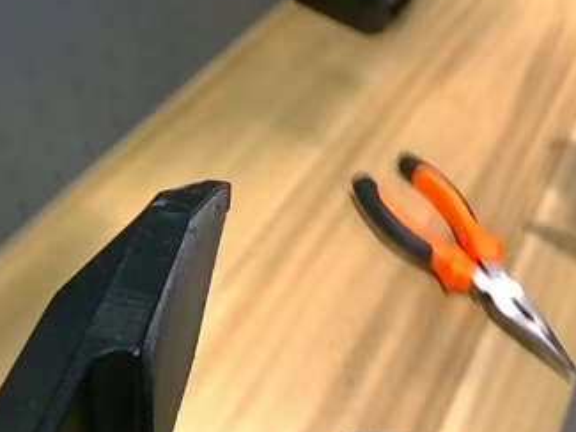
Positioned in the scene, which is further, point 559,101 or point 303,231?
point 559,101

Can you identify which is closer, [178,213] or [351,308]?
[178,213]

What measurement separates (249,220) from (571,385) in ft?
0.640

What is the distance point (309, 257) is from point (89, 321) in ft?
1.000

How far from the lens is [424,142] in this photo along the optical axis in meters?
0.450

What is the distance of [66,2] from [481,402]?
272mm

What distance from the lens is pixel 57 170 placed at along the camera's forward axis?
38.4cm

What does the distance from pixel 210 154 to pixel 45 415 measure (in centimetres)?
36.3

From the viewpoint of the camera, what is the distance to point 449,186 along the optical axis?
411mm

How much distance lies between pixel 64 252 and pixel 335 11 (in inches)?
10.16

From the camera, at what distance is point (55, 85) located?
0.351 m

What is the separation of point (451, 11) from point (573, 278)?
256 millimetres

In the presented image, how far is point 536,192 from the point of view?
42.9cm

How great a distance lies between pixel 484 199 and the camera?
16.65 inches

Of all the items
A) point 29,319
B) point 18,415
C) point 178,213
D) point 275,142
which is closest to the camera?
point 18,415

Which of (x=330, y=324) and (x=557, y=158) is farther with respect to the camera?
(x=557, y=158)

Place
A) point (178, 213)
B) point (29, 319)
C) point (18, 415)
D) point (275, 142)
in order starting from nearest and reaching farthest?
point (18, 415) → point (178, 213) → point (29, 319) → point (275, 142)

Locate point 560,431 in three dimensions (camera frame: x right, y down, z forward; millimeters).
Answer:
(133, 106, 332)

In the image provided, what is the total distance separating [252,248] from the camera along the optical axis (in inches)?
15.38

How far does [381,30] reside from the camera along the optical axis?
0.514 m

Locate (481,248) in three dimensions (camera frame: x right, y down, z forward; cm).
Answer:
(10.8, 1.9, 38.4)

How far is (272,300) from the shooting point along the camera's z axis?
370 millimetres

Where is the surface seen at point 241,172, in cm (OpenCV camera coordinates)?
(-2.7, -2.6, 42.4)
